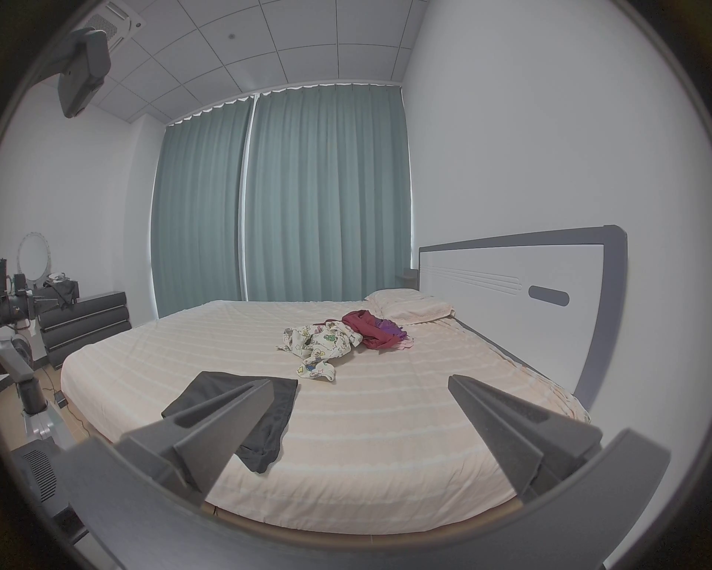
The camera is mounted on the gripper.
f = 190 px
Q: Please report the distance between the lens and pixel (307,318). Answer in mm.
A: Approximately 1177 millimeters
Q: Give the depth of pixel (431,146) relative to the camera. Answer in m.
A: Approximately 1.225 meters
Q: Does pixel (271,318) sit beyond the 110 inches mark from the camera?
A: No
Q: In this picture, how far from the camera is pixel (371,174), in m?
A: Approximately 1.822 meters
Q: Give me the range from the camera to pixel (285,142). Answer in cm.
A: Approximately 172.5 centimeters
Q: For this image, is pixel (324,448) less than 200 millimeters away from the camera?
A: No
